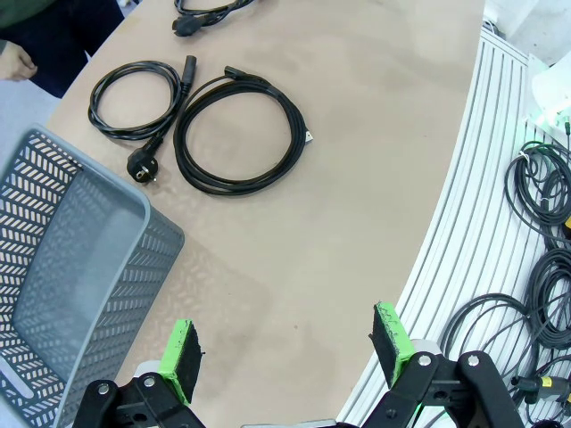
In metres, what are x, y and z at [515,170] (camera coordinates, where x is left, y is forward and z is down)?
(-0.474, 0.557, -0.124)

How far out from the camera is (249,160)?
0.394 metres

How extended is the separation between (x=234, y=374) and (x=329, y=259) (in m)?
0.177

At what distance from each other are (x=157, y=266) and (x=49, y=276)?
202 millimetres

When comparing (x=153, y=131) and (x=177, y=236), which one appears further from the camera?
(x=153, y=131)

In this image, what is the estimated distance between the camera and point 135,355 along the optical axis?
1.153 ft

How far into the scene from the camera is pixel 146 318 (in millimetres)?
360

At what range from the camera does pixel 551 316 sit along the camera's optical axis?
1.574ft

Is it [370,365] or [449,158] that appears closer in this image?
[449,158]

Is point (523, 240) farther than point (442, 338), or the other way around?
point (523, 240)

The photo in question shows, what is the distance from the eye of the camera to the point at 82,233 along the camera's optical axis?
373 millimetres

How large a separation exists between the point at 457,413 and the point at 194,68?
1.558ft

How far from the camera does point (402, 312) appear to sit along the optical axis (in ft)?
1.685

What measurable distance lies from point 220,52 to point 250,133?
15.3cm

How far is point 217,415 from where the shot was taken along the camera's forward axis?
341 mm

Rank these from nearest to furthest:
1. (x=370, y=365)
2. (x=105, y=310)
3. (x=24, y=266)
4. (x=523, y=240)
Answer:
1. (x=105, y=310)
2. (x=24, y=266)
3. (x=370, y=365)
4. (x=523, y=240)

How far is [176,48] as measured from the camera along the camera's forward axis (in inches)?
16.78

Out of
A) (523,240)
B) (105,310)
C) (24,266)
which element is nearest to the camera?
(105,310)

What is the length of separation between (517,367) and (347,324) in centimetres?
44.1

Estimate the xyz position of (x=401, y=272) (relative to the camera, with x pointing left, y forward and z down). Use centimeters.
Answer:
(-13.5, 37.2, 5.2)

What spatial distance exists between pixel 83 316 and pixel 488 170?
2.438 feet

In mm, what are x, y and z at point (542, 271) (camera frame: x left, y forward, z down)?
(-512, 512, 86)

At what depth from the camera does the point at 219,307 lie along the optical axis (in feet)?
1.194
